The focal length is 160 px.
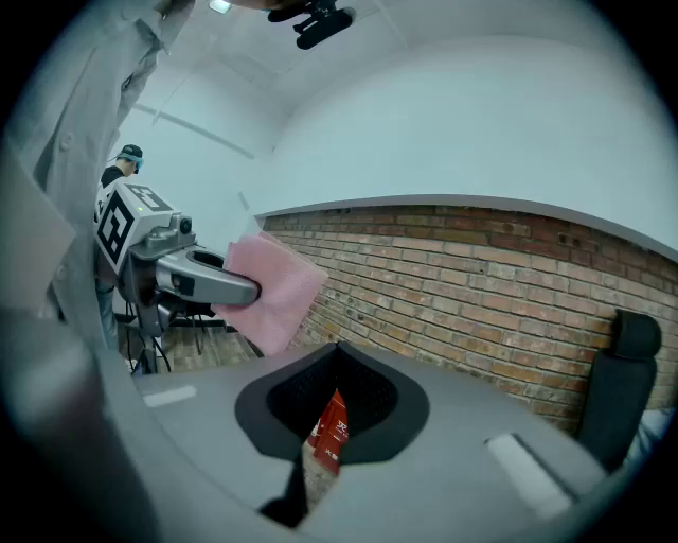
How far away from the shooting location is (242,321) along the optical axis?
15.0cm

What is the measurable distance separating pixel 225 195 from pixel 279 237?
85.0cm

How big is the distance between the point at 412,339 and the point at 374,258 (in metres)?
0.43

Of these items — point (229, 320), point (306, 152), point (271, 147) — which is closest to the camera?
point (229, 320)

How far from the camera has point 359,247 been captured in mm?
889

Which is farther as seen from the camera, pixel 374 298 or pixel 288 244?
pixel 288 244

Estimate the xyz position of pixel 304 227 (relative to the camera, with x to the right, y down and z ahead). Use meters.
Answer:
(-0.284, -0.322, 1.253)

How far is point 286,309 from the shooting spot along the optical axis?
0.15m

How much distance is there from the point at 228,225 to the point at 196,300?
1868mm

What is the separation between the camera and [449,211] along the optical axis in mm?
610

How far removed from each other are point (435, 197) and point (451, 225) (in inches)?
5.76

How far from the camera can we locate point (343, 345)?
10.1 centimetres

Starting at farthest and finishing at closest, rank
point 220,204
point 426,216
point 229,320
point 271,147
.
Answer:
point 271,147 > point 220,204 > point 426,216 > point 229,320

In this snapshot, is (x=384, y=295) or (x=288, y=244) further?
(x=288, y=244)

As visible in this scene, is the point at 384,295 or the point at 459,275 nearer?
the point at 459,275

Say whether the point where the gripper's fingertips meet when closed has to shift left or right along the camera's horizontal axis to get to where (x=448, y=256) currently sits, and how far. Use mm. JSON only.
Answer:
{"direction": "right", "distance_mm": 463}

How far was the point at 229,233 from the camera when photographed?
61.27 inches

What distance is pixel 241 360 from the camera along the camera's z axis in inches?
50.44

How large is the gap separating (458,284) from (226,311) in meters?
0.72

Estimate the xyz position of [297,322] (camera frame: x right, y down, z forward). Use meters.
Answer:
(-0.043, 0.056, 0.154)

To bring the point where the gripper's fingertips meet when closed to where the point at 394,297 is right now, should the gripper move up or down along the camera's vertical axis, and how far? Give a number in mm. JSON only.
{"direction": "down", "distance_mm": 88}

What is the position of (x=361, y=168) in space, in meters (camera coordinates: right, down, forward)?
(0.119, -0.538, 0.782)

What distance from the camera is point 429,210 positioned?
0.67 metres

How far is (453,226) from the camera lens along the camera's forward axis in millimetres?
594

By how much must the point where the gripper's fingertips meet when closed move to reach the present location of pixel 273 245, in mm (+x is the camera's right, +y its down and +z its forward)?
(-57, -74, 42)

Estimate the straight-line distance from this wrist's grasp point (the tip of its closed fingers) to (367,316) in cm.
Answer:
72.6

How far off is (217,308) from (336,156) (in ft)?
3.66
